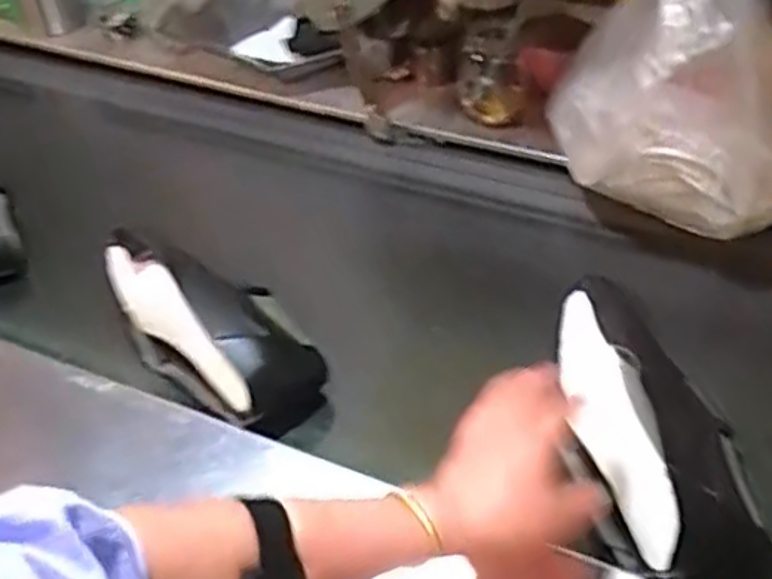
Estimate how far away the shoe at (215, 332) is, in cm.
82.5
